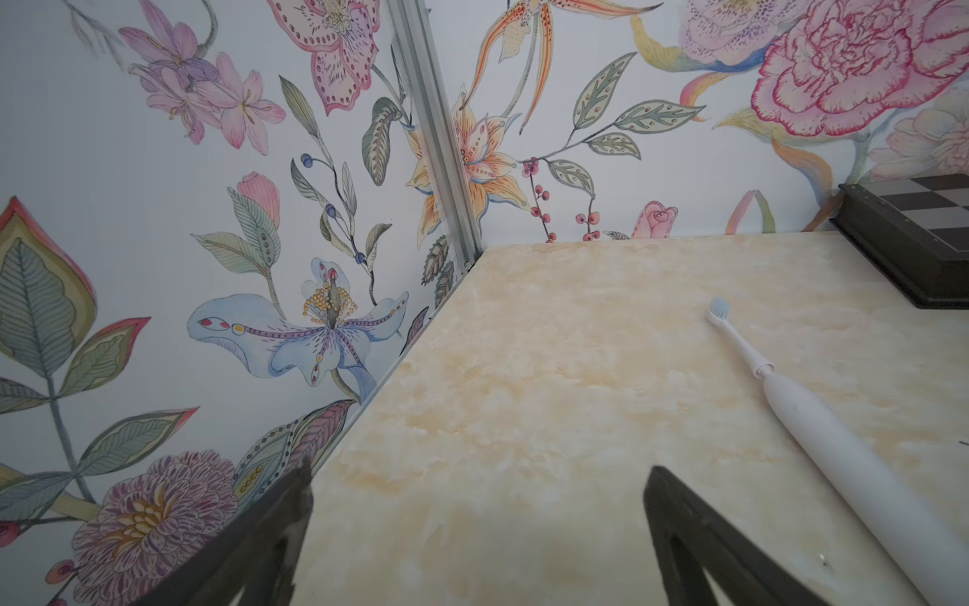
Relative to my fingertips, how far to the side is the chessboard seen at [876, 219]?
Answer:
35.3cm right
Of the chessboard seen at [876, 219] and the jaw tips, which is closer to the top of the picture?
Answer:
The chessboard seen at [876, 219]
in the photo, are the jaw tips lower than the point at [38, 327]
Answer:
Yes
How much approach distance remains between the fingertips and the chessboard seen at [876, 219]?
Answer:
Approx. 23.5cm
